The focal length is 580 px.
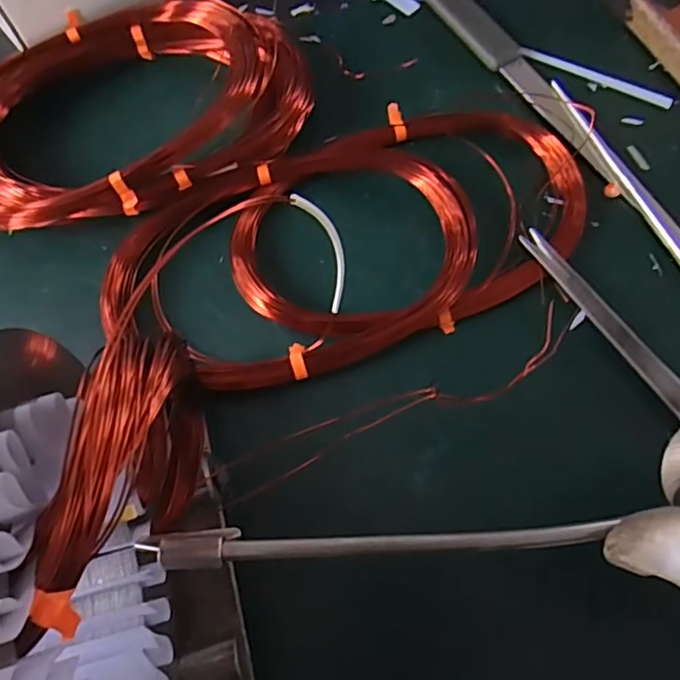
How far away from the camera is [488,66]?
15.08 inches

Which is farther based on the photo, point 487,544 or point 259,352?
point 259,352

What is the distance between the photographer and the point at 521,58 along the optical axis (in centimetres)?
38.2

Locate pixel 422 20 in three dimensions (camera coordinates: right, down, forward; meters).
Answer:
(0.058, -0.223, 0.406)

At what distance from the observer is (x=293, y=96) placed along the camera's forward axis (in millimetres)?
353

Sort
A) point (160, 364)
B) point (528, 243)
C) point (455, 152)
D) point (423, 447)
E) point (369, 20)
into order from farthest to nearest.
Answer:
point (369, 20), point (455, 152), point (528, 243), point (423, 447), point (160, 364)

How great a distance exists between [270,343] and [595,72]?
0.284 metres

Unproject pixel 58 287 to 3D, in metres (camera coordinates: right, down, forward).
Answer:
(-0.165, -0.031, 0.340)

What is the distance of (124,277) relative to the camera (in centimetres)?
32.5

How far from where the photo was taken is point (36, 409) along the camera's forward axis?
0.151 meters

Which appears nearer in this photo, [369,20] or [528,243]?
[528,243]

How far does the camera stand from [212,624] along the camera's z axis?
0.801 feet

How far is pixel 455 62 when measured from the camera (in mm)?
388

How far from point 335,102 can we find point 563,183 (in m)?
0.152

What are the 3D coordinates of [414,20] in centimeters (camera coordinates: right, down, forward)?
(5.2, -22.4, 40.6)

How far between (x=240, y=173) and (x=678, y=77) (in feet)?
0.924

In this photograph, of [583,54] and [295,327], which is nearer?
[295,327]

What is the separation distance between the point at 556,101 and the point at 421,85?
86mm

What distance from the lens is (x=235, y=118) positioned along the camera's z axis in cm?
34.9

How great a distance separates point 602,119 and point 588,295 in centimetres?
13.3

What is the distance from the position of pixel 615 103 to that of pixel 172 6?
284 millimetres

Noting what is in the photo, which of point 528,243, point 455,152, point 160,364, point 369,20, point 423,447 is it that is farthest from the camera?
point 369,20

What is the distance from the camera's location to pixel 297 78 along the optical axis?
1.162 feet
